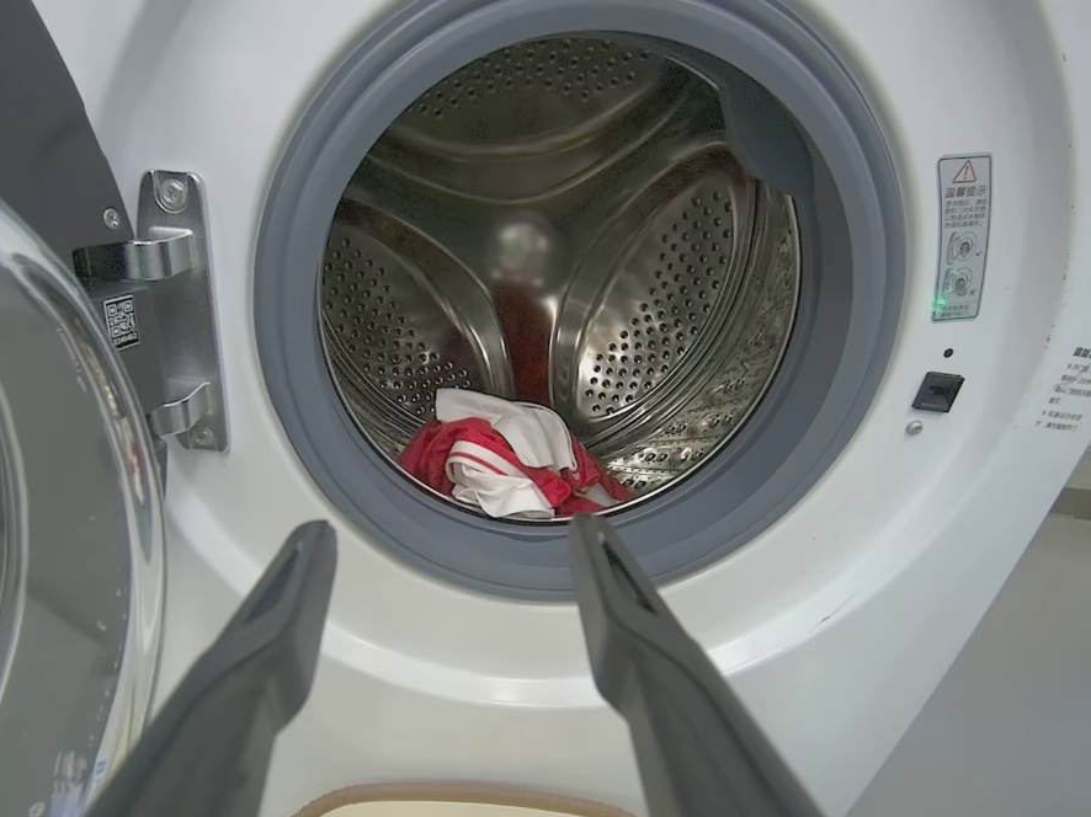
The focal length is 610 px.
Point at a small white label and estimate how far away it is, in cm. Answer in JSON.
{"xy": [966, 170], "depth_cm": 25.7}
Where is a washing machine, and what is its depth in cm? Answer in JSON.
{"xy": [357, 139], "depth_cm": 24.7}
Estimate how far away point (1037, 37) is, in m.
0.224
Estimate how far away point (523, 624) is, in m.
0.373
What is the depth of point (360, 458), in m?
0.347
